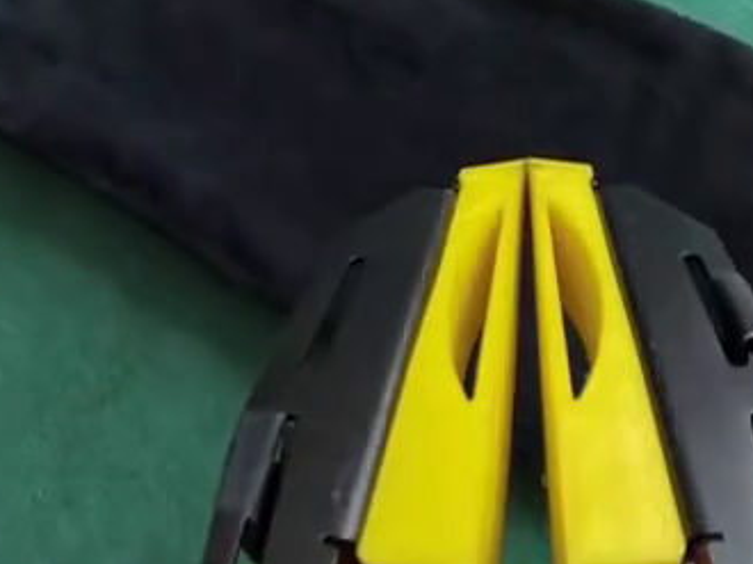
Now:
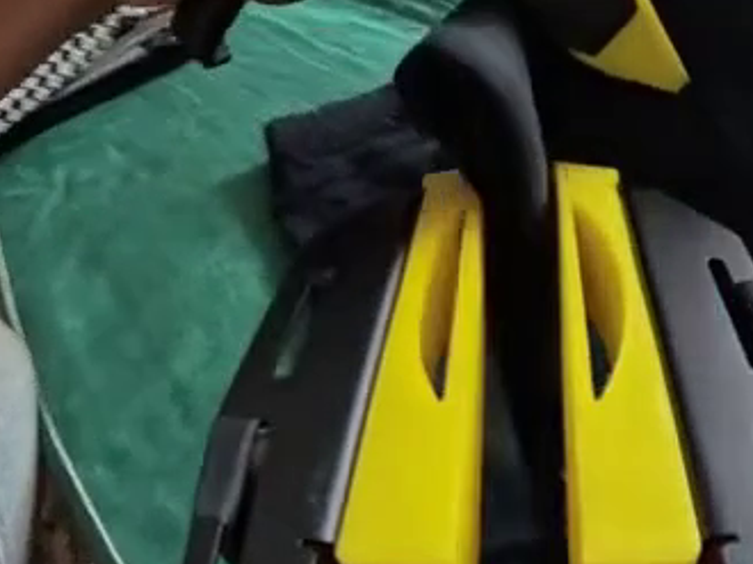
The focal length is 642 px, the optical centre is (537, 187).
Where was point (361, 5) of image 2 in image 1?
out of view
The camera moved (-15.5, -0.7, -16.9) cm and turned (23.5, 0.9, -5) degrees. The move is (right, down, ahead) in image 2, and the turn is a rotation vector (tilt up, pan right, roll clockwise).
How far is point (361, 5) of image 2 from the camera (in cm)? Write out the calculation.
In image 1: out of view, so can't triangulate
Depth ~ 86.3 cm
